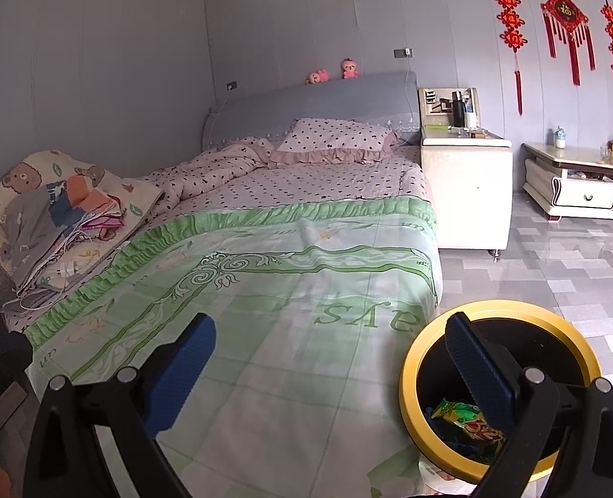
So how far away from us is point (x=206, y=254) in this picture in centimetres? 79.5 centimetres
Along the viewing direction, how far away is point (x=546, y=316) in centimetres? 29.7 centimetres
Looking at this photo, is point (x=151, y=22) or point (x=474, y=175) farther from where the picture was taken? Point (x=151, y=22)
